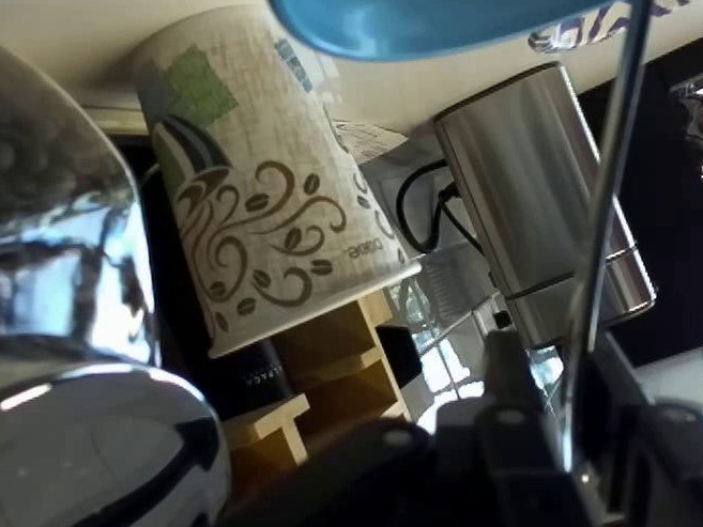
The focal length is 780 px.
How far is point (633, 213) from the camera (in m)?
0.90
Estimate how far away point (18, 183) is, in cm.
14.7
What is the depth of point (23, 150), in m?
0.15
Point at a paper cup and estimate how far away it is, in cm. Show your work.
Pixel: (271, 186)
Opposite edges: (191, 16), (316, 316)
Apparent size = √((316 - 191)² + (316 - 16)²) = 325 px
True size ≈ 11.4 cm
Depth = focal length · true size / apparent size = 780 · 11.4 / 325 = 27.4 cm
